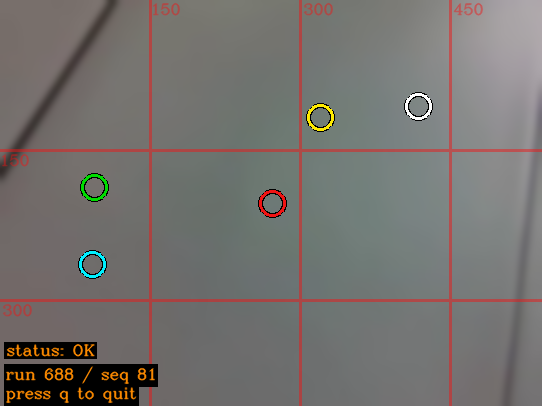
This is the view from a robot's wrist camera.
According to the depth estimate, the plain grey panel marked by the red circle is 0.358m from the camera.
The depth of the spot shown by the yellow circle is 0.397m.
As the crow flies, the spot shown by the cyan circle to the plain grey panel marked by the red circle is 0.126m.
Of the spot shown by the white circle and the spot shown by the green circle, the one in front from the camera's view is the spot shown by the green circle.
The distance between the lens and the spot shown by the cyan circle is 0.293m.
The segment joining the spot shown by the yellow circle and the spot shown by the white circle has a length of 0.109m.
